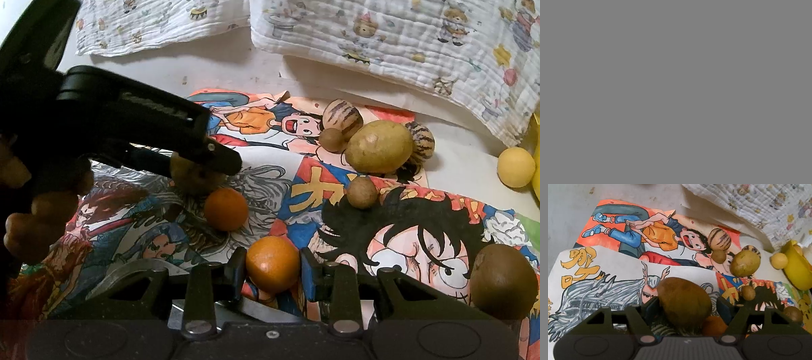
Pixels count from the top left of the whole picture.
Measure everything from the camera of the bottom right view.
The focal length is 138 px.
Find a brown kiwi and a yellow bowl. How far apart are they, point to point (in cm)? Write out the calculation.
Brown kiwi: at (685, 300), depth ≈ 13.2 cm
Yellow bowl: at (798, 270), depth ≈ 34.5 cm
Offset in the image plane ≈ 36.6 cm
Depth offset = 34.5 - 13.2 = 21.3 cm
Distance = √(offset in the image plane² + depth offset²) = √(36.6² + 21.3²) = 42.3 cm
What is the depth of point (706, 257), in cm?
27.4
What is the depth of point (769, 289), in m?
0.298
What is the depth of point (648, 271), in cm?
19.2
